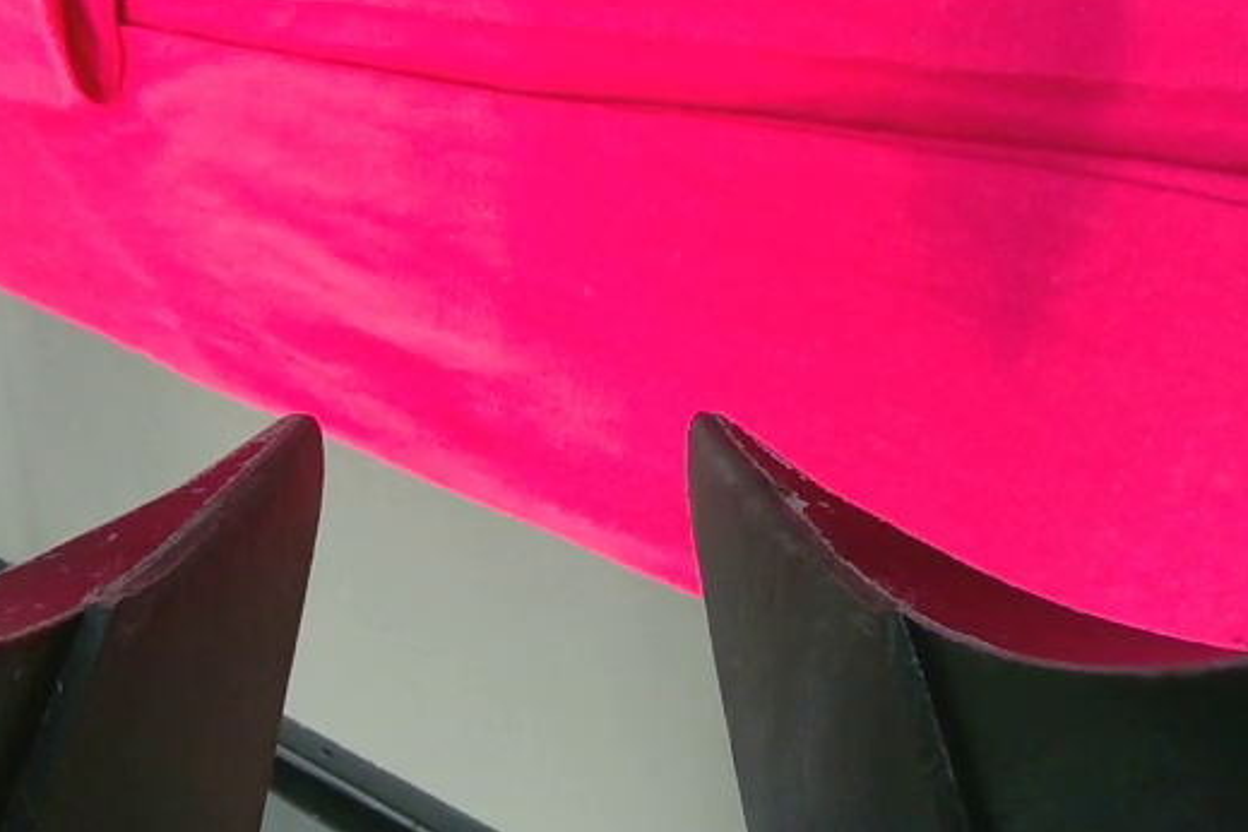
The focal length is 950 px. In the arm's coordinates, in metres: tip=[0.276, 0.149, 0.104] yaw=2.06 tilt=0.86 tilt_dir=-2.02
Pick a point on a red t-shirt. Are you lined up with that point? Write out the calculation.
Red t-shirt: pixel (599, 80)
Spot straight below the gripper: (723, 324)
Gap right in the picture ≈ -0.033 m
Gap up in the picture ≈ 0.056 m
Picture right, in the arm's axes = (cos(yaw), sin(yaw)) = (cos(2.06), sin(2.06)) = (-0.470, 0.883)
Picture up, in the arm's axes = (-sin(yaw), cos(yaw)) = (-0.883, -0.470)
Move = gap right × picture right + gap up × picture up = -0.033 × (-0.470, 0.883) + 0.056 × (-0.883, -0.470) = (-0.034, -0.055) m
Goal = tip + move = (0.276, 0.149) + (-0.034, -0.055) = (0.242, 0.094) m
Length of the move = √((-0.034)² + (-0.055)²) = 0.065 m
Lined up (within 0.02 m)? 0.065 ≥ 0.02, so no
